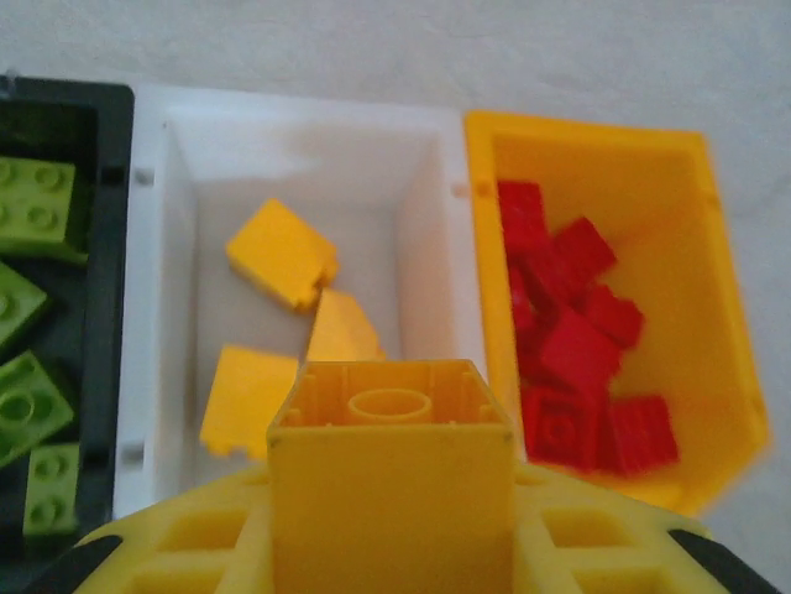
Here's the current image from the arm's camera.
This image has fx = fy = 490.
(1) Which side of the yellow brick at pixel (281, 254), left or right from the camera's view, is nearer to the green brick at pixel (33, 405) for a hand to reach in?
Solution: left
(2) Pushing the green brick at pixel (33, 405) from its left side in the image, would it travel toward the edge or the middle of the photo?
Solution: the middle
(3) Scanning upward from the bottom edge of the image, which of the green brick at pixel (33, 405) or the yellow brick at pixel (281, 254) do you hit last?
Solution: the yellow brick
(4) If fog creeps into the image from the top edge, which of the green brick at pixel (33, 405) or the yellow brick at pixel (281, 254) is swallowed first?
Solution: the yellow brick
